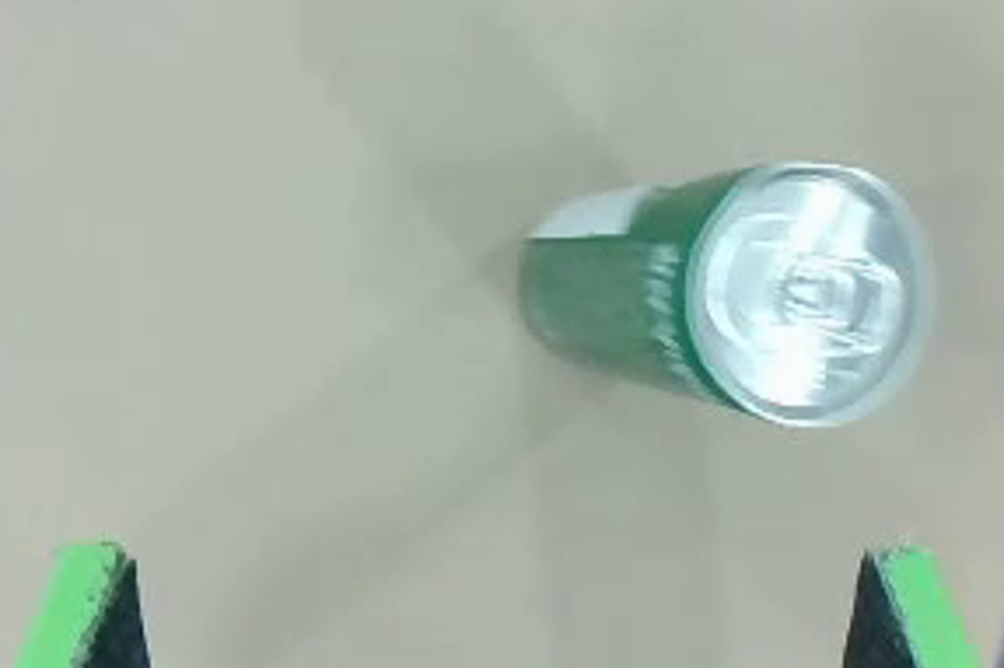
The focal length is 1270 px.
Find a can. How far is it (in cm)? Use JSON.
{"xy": [764, 292], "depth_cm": 24.6}
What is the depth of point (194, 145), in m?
0.350
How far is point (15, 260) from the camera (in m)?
0.336
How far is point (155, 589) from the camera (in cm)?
34.2
